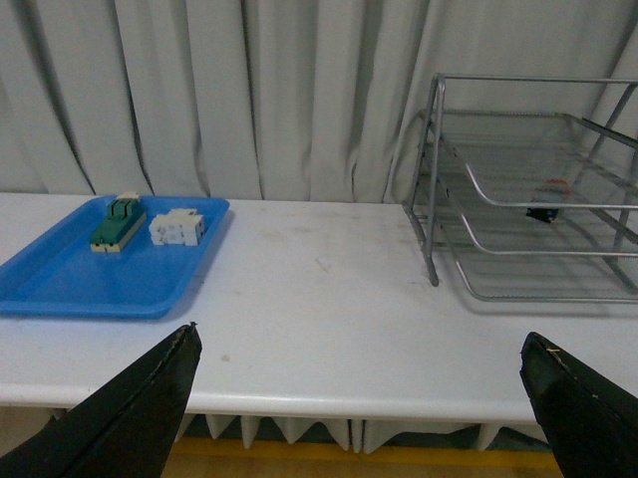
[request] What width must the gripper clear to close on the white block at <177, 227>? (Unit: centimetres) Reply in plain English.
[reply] The true width of the white block at <177, 227> is 8.3 centimetres.
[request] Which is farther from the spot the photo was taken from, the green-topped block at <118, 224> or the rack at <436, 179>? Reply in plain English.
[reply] Checking the green-topped block at <118, 224> against the rack at <436, 179>, the farther from the camera turns out to be the green-topped block.
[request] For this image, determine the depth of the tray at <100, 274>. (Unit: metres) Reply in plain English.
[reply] The tray at <100, 274> appears at a camera distance of 0.573 metres.
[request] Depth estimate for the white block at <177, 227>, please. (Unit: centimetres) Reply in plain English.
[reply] The distance between the lens and the white block at <177, 227> is 62.5 centimetres.
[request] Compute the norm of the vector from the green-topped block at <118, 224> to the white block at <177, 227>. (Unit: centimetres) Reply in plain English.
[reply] Between the green-topped block at <118, 224> and the white block at <177, 227>, the distance is 10.4 centimetres.
